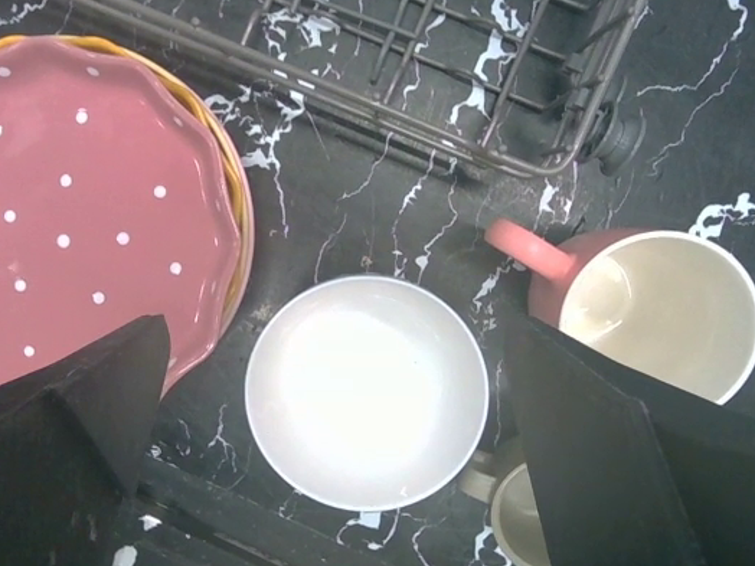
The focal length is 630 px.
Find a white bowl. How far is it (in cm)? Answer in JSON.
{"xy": [369, 385], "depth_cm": 30.4}
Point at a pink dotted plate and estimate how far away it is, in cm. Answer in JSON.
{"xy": [42, 229], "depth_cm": 31.9}
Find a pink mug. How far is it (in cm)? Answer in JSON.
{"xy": [644, 291], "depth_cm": 33.6}
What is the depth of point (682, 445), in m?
0.072
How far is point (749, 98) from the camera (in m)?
0.344
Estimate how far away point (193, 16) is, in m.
0.356
